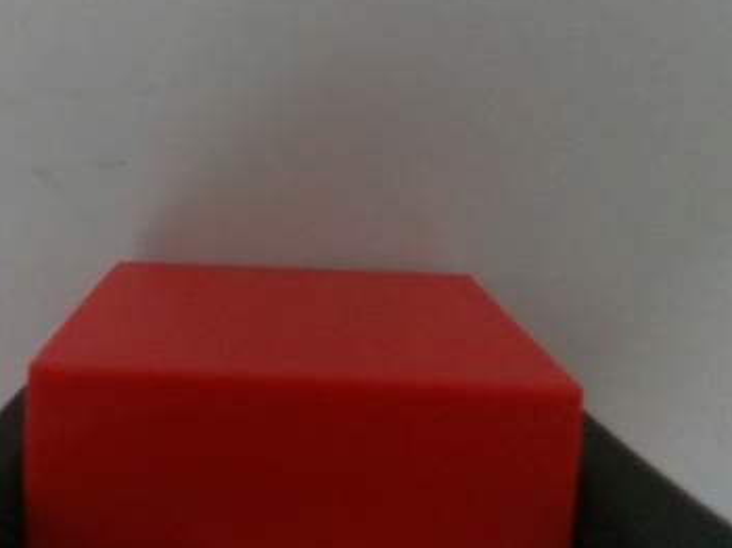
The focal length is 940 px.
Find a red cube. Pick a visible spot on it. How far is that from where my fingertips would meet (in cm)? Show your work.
Where the fingertips would meet: at (285, 447), depth ~ 11.9 cm
Red cube: at (300, 427), depth ~ 9.2 cm
Ahead = object depth - fingertip depth = 9.2 - 11.9 = -2.7 cm
Right of the fingertips ~ 0.0 cm
Down from the fingertips ~ -0.9 cm
Straight-line distance = sqrt(ahead**2 + right**2 + down**2) = sqrt((-2.7)**2 + 0.0**2 + (-0.9)**2) = 2.8 cm
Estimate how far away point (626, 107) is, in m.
0.15
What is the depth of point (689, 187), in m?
0.15
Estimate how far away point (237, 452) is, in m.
0.09
